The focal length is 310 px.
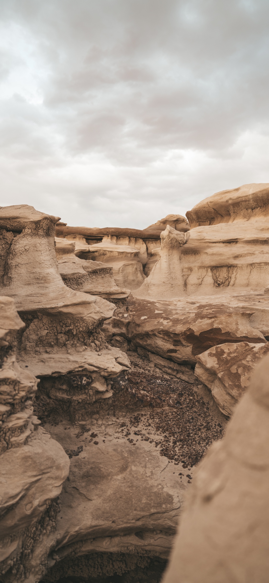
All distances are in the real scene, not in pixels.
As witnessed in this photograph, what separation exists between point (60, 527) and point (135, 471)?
0.88 metres

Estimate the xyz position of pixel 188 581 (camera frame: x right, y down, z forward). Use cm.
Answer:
(16, 89, 93)

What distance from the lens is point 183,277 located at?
31.8 feet

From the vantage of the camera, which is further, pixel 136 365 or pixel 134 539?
pixel 136 365

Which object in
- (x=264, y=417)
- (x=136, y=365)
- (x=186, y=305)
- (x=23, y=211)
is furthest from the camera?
(x=186, y=305)

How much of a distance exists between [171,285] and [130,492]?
6.72 m

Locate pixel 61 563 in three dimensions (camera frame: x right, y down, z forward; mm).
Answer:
(-721, 2690, 3027)

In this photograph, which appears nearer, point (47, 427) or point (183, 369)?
point (47, 427)

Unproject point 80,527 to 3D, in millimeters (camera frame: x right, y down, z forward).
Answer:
(-504, 2188, 2832)

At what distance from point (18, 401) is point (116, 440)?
1.61 metres

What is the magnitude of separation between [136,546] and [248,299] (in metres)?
4.97

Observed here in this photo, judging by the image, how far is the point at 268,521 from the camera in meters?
0.94

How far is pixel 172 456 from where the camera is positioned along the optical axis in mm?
3582

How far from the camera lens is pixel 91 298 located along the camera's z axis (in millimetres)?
4320

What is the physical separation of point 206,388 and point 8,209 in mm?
4183

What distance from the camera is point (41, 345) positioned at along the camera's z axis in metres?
4.20

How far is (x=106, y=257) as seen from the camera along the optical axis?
12.4 m

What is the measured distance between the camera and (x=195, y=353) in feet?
18.9

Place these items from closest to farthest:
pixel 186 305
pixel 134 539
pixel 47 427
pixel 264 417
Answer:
pixel 264 417 → pixel 134 539 → pixel 47 427 → pixel 186 305

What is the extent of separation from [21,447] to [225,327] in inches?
158

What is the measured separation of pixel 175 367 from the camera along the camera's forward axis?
6.01 metres

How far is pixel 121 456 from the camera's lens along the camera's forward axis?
3.46 m

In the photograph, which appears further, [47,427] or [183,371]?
[183,371]
